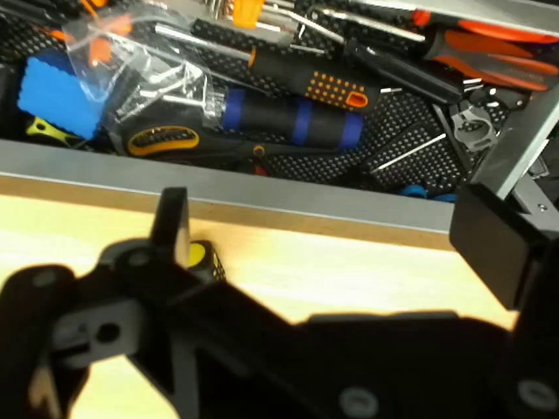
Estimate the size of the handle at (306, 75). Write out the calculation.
Real size ~ 12.4 cm
Opposite edges: (251, 59), (379, 97)
Size in pixels = sqrt((379 - 251)**2 + (97 - 59)**2) = 134 px
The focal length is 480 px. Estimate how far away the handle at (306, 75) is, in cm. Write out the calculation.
Depth = focal length * real size / size in pixels = 480 * 12.4 / 134 = 44.4 cm
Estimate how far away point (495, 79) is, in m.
0.422
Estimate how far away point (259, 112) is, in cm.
44.5
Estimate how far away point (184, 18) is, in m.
0.402
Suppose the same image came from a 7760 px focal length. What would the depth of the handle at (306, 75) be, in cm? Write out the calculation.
Depth = focal length * real size / size in pixels = 7760 * 12.4 / 134 = 718.1 cm
